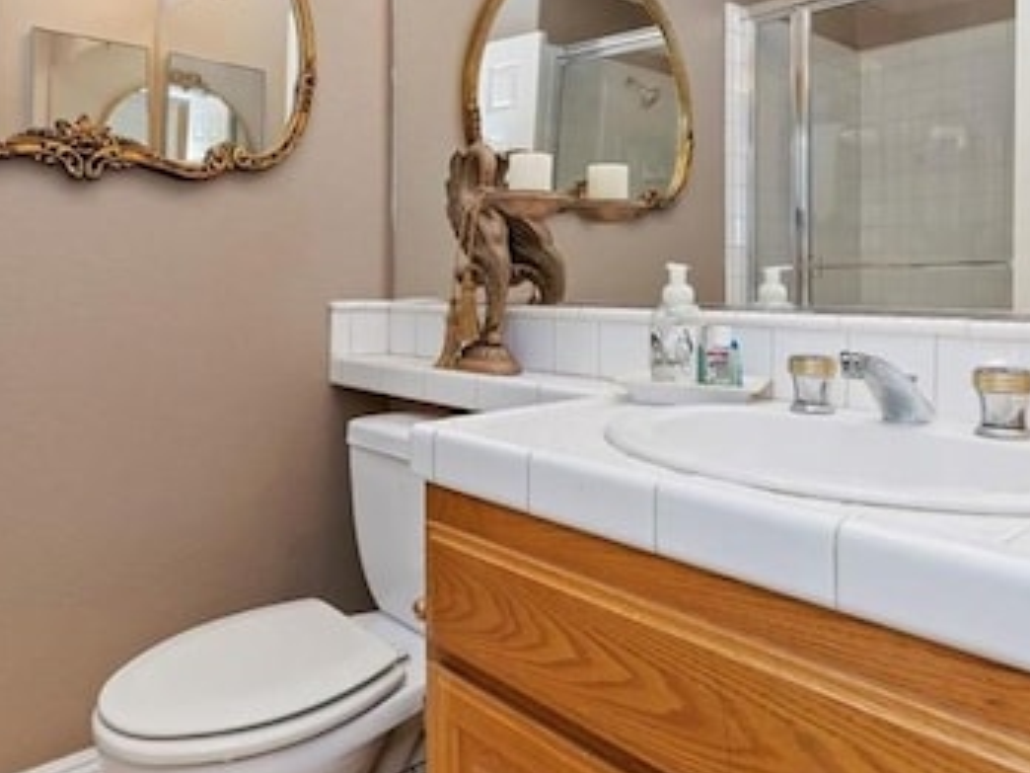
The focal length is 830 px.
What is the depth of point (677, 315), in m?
1.220
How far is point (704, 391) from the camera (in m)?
1.113
